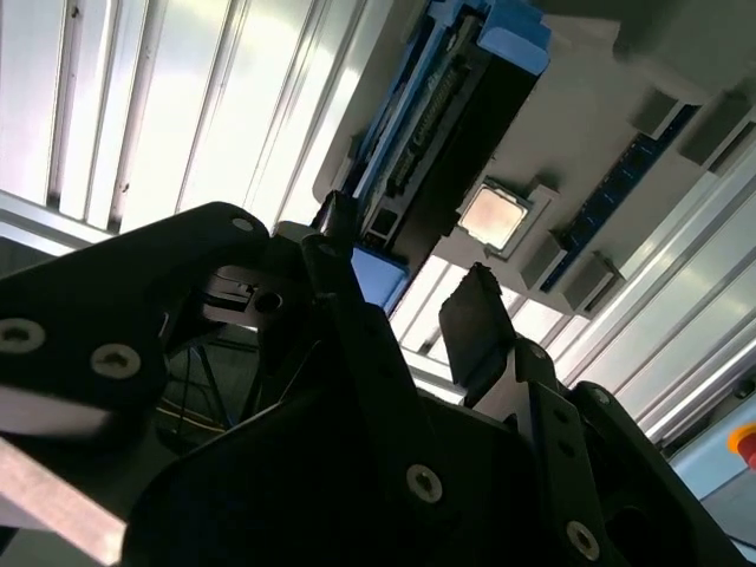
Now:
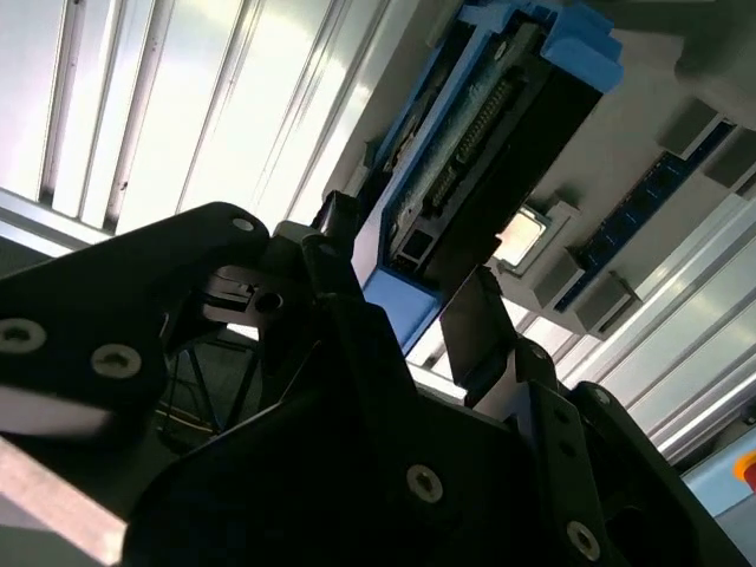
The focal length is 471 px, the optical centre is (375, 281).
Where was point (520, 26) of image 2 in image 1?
[464, 19]
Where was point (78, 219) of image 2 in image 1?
[84, 221]
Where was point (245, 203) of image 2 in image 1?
[241, 201]
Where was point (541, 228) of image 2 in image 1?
[523, 212]
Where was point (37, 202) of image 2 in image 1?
[45, 206]
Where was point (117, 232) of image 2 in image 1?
[120, 232]
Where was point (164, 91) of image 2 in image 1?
[159, 97]
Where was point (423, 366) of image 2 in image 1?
[418, 352]
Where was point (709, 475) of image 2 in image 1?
[704, 449]
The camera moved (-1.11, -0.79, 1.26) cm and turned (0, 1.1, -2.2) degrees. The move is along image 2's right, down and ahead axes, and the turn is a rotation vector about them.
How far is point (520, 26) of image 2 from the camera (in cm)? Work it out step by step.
Same point in image 1: (464, 19)
Lens distortion: small
Corrected for the turn = (464, 19) rotated by (0, -1.1, 2.2) degrees = (465, 23)
Disparity in x = 465 - 520 = -55 px
Pixels from centre = 465 - 375 = 90 px
Depth = (focal length × move right - pixels from centre × move ahead) / disparity = (471 × (-1.11) - 90 × 1.26) / (-55) = (-522.81 - 113.4) / (-55) = -636.21 / (-55) = 11.6 cm
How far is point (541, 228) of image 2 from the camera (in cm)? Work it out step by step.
Same point in image 1: (523, 212)
Lens distortion: small
Corrected for the turn = (523, 212) rotated by (0, -1.1, 2.2) degrees = (516, 218)
Disparity in x = 516 - 541 = -25 px
Pixels from centre = 516 - 375 = 141 px
Depth = (focal length × move right - pixels from centre × move ahead) / disparity = (471 × (-1.11) - 141 × 1.26) / (-25) = (-522.81 - 177.66) / (-25) = -700.47 / (-25) = 28.0 cm
